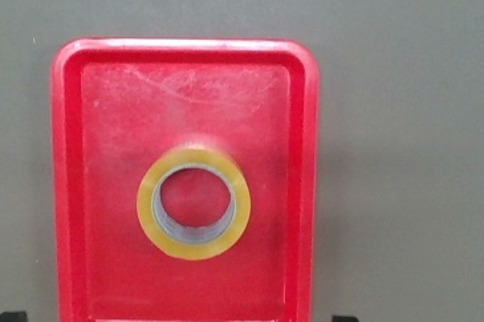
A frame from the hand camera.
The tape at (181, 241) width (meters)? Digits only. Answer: 0.110
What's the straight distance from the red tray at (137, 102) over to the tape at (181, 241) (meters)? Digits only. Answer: 0.151
